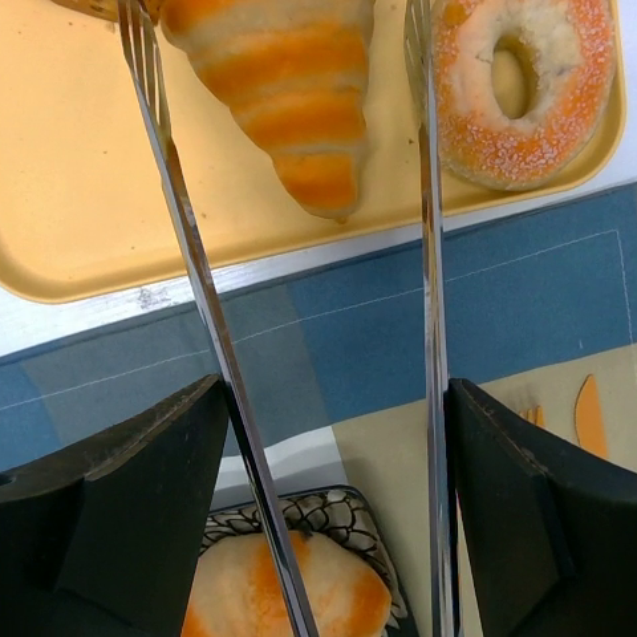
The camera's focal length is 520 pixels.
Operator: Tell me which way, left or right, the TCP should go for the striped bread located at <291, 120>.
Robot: left
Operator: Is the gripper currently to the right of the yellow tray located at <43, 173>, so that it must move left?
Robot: yes
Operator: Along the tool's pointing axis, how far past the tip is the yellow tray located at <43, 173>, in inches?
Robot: approximately 4.8 inches
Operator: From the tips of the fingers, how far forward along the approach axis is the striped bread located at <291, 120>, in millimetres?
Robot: approximately 107 millimetres
